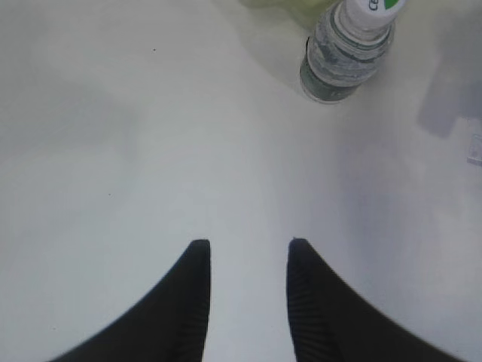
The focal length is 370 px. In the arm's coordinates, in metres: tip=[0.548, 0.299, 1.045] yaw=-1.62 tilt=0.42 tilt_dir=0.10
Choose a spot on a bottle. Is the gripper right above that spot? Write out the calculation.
Bottle: at (349, 44)
Going straight down, the gripper lands at: (262, 214)
Gap right in the picture ≈ 0.060 m
Gap up in the picture ≈ 0.125 m
Picture right, in the arm's axes = (cos(yaw), sin(yaw)) = (cos(-1.62), sin(-1.62)) = (-0.049, -0.999)
Picture up, in the arm's axes = (-sin(yaw), cos(yaw)) = (0.999, -0.049)
Move = gap right · picture right + gap up · picture up = 0.060 · (-0.049, -0.999) + 0.125 · (0.999, -0.049) = (0.122, -0.066) m
Target = tip + move = (0.548, 0.299) + (0.122, -0.066) = (0.670, 0.233) m
Length of the move = √(0.122² + (-0.066)²) = 0.139 m
Lined up (within 0.02 m)? 0.139 ≥ 0.02, so no
